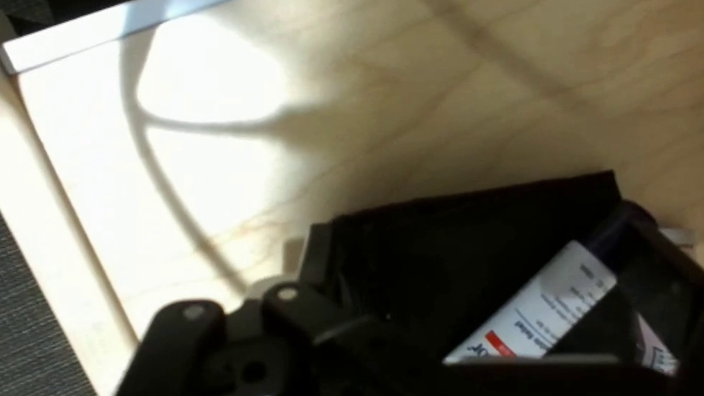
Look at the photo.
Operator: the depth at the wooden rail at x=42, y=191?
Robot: 6.8 inches
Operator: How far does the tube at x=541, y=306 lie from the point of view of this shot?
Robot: 6.3 inches
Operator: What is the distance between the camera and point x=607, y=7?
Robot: 6.7 inches
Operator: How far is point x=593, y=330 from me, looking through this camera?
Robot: 6.9 inches
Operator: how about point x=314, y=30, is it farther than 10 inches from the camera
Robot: no
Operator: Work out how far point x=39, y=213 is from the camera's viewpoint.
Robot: 6.8 inches
